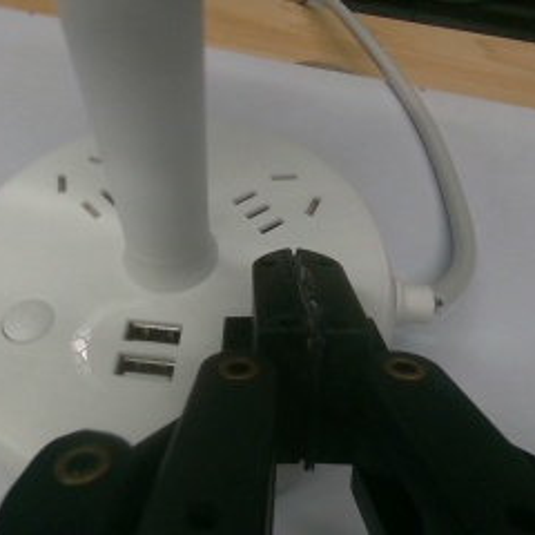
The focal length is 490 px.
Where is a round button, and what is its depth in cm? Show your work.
Position in the image: (27, 324)
Edge pixels: (2, 333), (52, 308)
Apparent size = sqrt((52 - 2)^2 + (333 - 308)^2) = 56 px
Actual size ≈ 1.3 cm
Depth = focal length * actual size / apparent size = 490 * 1.3 / 56 = 11.4 cm
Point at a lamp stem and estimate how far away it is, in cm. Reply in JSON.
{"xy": [143, 134], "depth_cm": 8.5}
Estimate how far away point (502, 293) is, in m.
0.160
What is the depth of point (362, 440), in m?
0.074
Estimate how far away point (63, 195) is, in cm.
13.9
